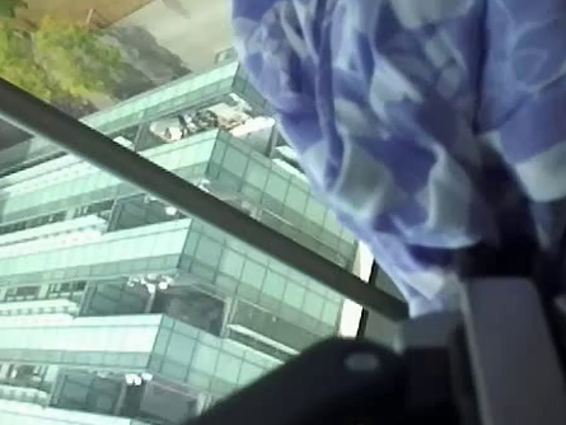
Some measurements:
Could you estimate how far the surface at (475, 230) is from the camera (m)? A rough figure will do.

0.14 m

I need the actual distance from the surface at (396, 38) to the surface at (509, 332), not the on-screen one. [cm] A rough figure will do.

5 cm

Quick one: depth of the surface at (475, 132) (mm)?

142 mm

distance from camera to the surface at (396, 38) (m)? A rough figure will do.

0.14 m

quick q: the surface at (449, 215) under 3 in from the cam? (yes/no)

No

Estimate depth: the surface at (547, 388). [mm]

106 mm

